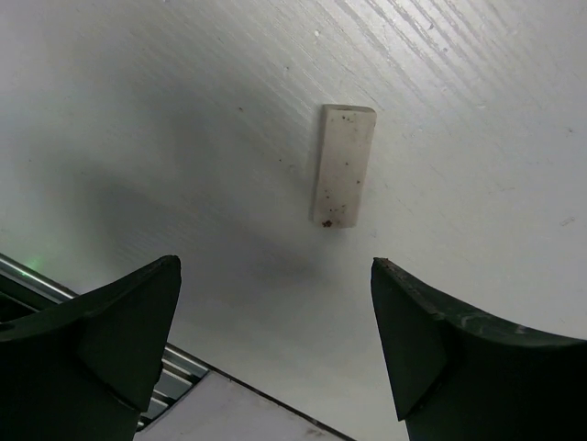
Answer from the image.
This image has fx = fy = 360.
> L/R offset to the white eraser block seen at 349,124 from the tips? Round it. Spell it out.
right by three centimetres
